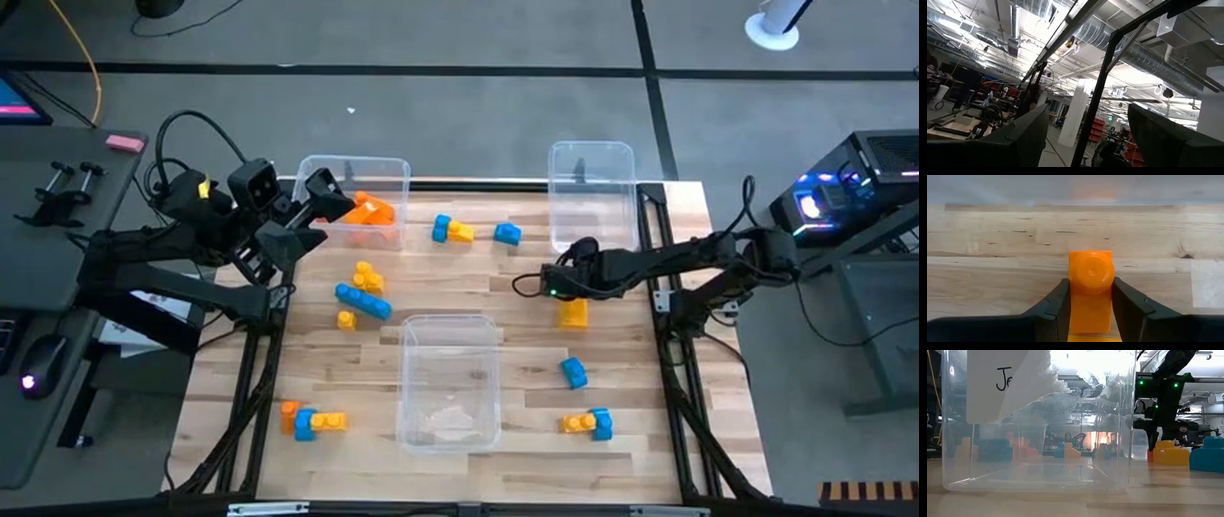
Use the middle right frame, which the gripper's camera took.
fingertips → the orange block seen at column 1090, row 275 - 0.6 inches.
